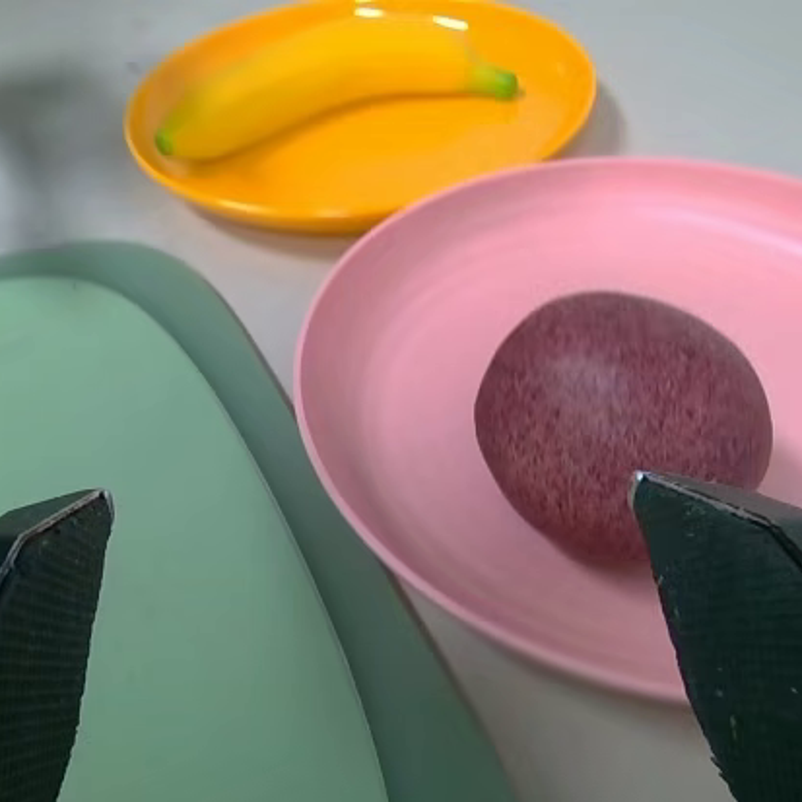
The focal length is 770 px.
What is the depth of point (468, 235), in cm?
26.2
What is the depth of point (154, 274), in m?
0.292
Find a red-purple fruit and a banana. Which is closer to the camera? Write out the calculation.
Red-purple fruit: at (608, 387), depth ≈ 16.0 cm
Banana: at (354, 59), depth ≈ 34.9 cm
Depths: 16.0 < 34.9
Closer to the camera: red-purple fruit
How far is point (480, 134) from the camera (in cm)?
33.2
